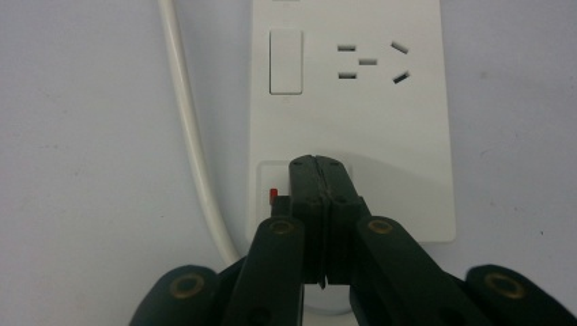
Which of the point at (272, 144) or the point at (508, 57) is the shorter distance from the camera?
Answer: the point at (272, 144)
what is distance of the power strip at pixel (354, 102) to the camera
Answer: approx. 0.123 m
